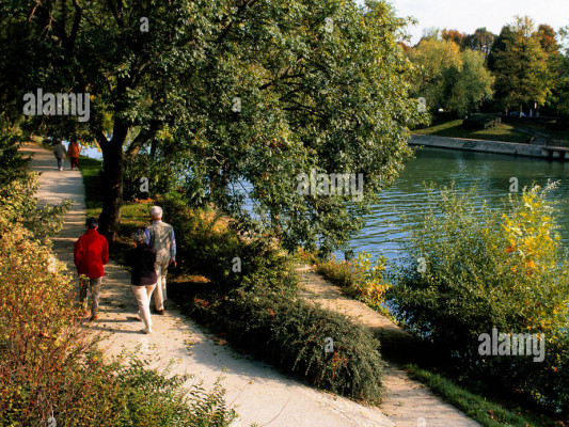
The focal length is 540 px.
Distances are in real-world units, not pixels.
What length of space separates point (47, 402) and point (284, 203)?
6296 millimetres

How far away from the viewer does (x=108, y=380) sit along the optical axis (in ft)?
19.2

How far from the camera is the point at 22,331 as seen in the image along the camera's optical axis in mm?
5789

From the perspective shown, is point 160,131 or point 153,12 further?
point 160,131

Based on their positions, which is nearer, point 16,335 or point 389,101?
point 16,335

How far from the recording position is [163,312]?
10843 mm

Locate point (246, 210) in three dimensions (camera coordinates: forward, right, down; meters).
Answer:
(11.28, -0.79, -0.06)

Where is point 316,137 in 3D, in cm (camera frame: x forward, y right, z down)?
(1215, 73, -173)

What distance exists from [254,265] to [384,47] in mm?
7066

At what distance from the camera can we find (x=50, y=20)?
40.5ft

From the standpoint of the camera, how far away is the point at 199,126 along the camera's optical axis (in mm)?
11022

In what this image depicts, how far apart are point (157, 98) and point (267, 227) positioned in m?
3.70

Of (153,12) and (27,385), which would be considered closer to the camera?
(27,385)

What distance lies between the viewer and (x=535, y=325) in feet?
33.5

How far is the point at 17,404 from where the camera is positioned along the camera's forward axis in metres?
5.43

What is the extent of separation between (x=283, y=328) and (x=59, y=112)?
7117 mm

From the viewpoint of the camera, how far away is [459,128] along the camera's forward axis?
6995 centimetres

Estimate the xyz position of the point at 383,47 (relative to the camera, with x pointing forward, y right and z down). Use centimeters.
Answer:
(1407, 264, -441)

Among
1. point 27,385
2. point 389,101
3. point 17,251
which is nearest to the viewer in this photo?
point 27,385

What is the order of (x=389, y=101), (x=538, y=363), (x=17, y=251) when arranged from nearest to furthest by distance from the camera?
(x=17, y=251)
(x=538, y=363)
(x=389, y=101)

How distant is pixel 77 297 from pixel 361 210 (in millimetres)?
6939

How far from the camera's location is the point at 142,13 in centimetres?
1218

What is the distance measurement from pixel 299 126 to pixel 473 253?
493cm
